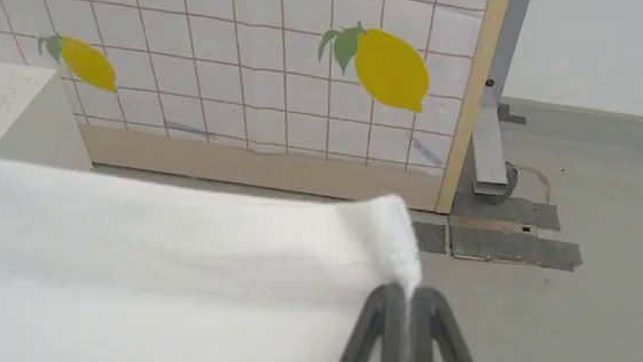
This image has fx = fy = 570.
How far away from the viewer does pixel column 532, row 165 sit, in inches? ~32.1 inches
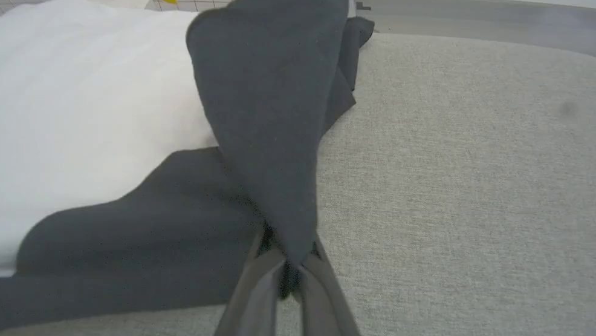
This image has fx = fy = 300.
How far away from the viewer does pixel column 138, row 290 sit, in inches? ~5.9 inches
